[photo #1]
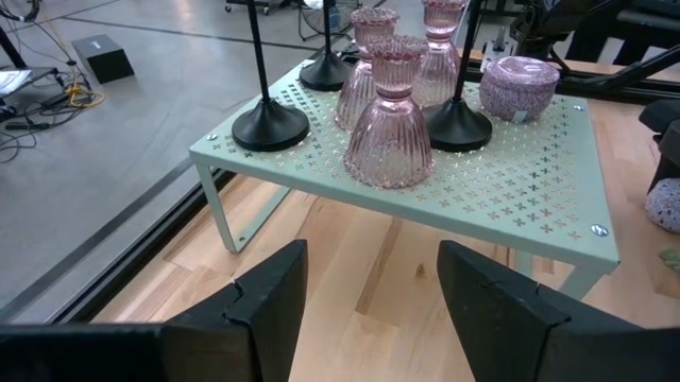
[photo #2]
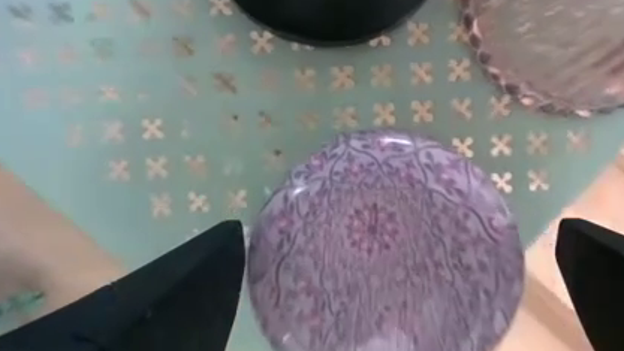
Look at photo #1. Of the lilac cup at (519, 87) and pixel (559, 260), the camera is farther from the lilac cup at (519, 87).
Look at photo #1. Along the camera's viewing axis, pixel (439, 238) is 38.9 centimetres out.
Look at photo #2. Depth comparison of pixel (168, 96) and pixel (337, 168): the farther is pixel (168, 96).
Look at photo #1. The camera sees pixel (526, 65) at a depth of 30.9 centimetres.
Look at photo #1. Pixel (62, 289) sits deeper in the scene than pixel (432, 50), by 101.6 centimetres.
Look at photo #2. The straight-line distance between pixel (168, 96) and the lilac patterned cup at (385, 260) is 8.1 centimetres.
